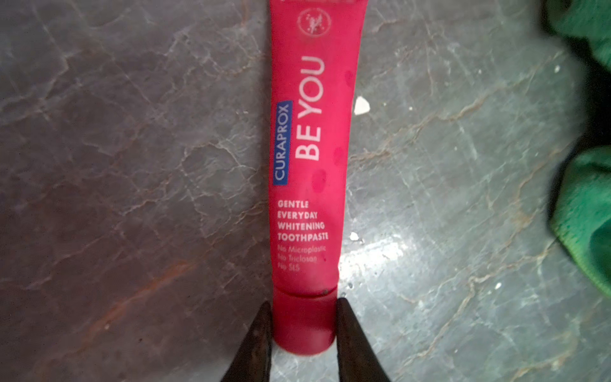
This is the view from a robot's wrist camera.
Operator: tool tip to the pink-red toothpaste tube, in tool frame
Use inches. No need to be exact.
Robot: Should be 0 inches right, 4 inches up and 2 inches forward.
